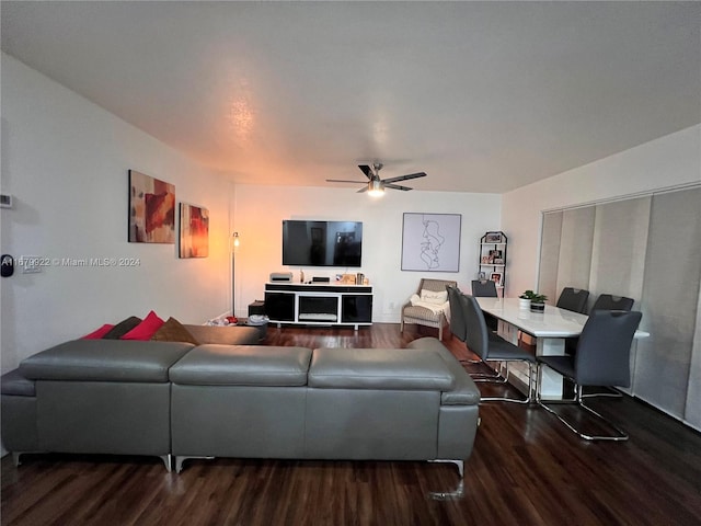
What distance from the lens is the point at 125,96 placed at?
2.28m

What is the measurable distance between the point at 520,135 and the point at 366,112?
1525 mm

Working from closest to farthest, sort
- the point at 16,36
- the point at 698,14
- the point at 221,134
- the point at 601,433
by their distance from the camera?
the point at 698,14
the point at 16,36
the point at 601,433
the point at 221,134

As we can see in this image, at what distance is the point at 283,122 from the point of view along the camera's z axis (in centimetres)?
262

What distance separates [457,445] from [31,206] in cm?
311

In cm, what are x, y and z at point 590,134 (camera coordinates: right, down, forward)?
(219, -117, 270)

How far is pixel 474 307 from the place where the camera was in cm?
268

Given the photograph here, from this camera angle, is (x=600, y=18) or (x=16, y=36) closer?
(x=600, y=18)

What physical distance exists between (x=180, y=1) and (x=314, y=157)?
229cm

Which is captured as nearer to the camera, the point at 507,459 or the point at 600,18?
the point at 600,18

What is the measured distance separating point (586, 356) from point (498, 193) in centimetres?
397

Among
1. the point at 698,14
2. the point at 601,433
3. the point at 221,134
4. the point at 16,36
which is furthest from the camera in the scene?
the point at 221,134

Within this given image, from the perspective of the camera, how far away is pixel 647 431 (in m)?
2.36

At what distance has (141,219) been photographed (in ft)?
9.72

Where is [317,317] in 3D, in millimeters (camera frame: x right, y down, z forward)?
(-580, 942, 5137)

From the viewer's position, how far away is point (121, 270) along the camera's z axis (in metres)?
2.75

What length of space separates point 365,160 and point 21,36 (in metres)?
2.84

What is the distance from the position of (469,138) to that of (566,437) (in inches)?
105

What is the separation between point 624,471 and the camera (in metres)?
1.89

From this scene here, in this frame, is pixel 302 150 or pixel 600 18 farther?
pixel 302 150

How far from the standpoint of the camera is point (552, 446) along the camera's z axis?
212 cm

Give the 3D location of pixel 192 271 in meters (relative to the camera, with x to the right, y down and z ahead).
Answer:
(-2.14, 0.11, 4.00)

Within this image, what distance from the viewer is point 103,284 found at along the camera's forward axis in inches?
101
